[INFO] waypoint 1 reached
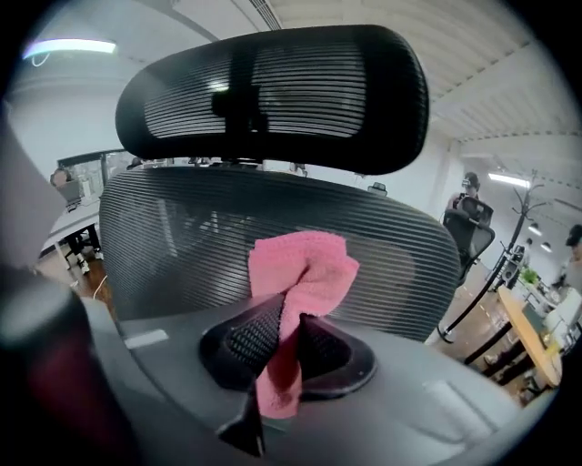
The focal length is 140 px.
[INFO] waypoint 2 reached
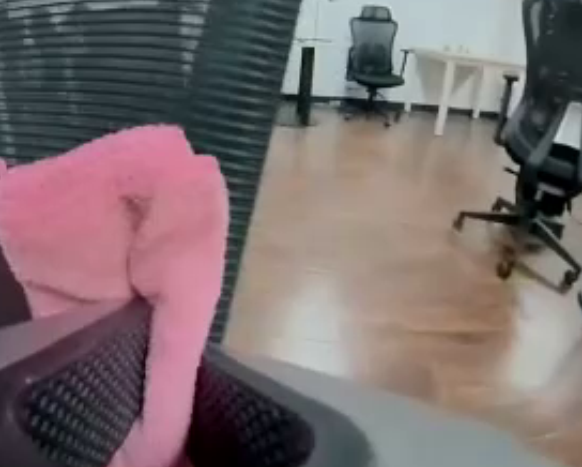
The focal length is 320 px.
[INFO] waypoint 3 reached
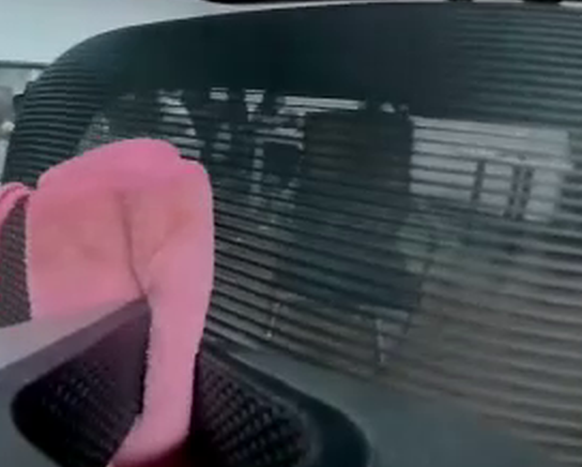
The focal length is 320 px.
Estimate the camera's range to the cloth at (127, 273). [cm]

10.2

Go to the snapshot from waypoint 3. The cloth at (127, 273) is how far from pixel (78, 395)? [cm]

4.5

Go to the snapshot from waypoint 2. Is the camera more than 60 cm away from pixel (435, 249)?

Yes.

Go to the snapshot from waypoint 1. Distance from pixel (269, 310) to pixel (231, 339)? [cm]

3.6

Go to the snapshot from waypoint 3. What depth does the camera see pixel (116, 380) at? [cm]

8.5

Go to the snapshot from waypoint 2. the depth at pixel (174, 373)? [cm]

10.2

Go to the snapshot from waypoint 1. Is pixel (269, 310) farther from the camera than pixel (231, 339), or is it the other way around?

pixel (269, 310)

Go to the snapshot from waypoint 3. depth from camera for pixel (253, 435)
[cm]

8.4

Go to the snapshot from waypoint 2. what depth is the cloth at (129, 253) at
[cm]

9.4

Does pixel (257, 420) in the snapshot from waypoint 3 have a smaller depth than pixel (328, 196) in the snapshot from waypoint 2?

Yes.

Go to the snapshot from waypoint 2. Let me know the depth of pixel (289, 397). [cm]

8.3

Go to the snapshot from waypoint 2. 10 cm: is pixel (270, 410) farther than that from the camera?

No.

